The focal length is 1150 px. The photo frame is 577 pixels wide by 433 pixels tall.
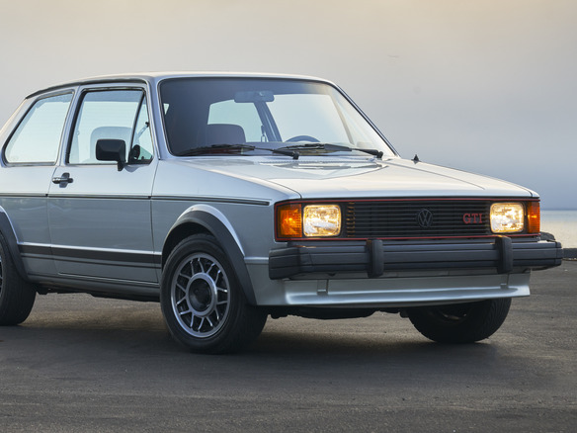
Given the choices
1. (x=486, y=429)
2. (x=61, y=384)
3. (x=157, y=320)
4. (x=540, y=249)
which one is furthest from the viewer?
(x=157, y=320)

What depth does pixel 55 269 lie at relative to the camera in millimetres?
8554

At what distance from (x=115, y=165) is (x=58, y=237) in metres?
0.84

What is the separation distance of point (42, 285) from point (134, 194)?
1.68m

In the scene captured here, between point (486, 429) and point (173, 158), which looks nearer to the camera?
point (486, 429)

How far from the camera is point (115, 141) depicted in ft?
25.2

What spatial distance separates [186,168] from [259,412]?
2.45 m

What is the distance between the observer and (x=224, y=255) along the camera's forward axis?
22.5 feet

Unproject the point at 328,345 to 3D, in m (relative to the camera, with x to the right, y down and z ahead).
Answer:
(0.27, 0.87, 7.78)

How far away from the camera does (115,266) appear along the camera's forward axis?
26.0ft

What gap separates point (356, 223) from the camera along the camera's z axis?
668 cm

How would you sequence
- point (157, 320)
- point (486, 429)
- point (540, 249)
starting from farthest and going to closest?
point (157, 320), point (540, 249), point (486, 429)

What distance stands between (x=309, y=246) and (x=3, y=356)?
2.16 meters

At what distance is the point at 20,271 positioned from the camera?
890 centimetres

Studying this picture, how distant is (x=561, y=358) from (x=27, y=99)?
506 cm

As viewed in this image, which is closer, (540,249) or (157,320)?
(540,249)

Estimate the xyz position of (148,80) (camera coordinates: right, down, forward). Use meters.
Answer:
(-0.98, -0.96, 8.06)

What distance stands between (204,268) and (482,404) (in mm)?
2225

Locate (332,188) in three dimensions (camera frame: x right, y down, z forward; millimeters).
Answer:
(255, -164, 6670)

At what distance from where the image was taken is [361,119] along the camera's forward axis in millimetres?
8762

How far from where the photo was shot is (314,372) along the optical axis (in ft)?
21.4

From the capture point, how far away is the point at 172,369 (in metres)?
6.59

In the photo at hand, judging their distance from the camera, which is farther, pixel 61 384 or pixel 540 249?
pixel 540 249
